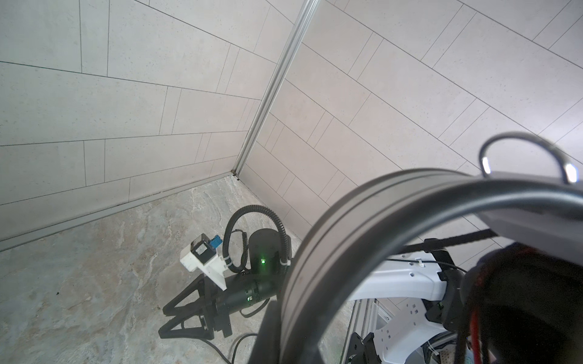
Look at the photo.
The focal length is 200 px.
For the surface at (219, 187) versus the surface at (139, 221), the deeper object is the surface at (219, 187).
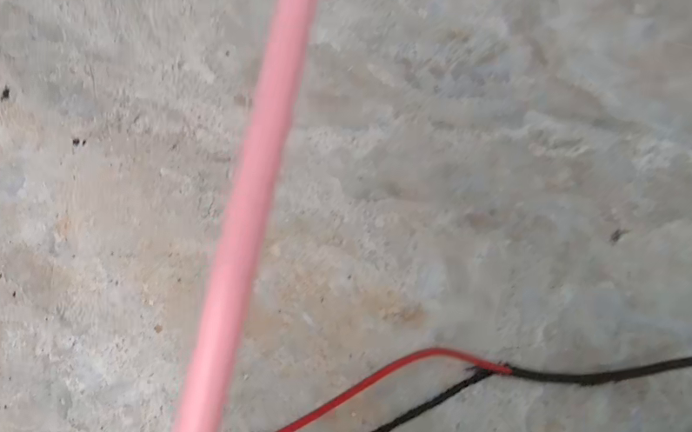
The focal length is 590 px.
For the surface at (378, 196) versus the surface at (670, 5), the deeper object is the surface at (670, 5).
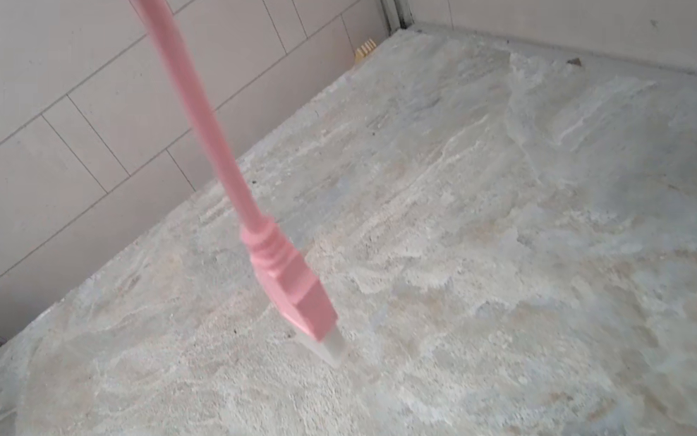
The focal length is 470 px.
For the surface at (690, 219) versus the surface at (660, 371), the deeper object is the surface at (690, 219).
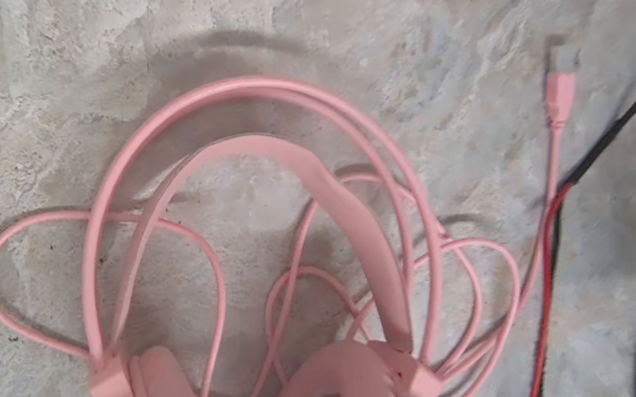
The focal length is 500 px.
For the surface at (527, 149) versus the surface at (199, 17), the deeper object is the surface at (527, 149).
